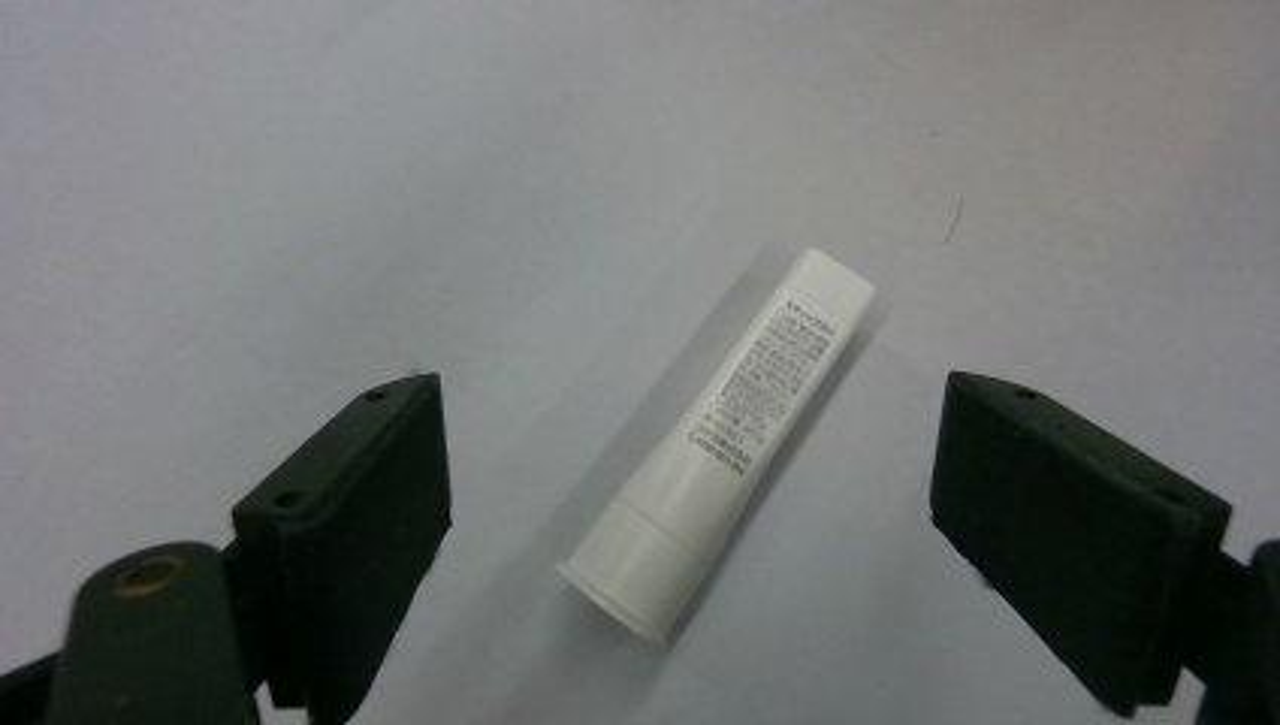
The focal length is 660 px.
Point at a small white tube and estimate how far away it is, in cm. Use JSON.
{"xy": [638, 566], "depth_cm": 12.2}
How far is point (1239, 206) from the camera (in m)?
0.171
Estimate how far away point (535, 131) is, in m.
0.176
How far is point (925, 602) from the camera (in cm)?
14.3
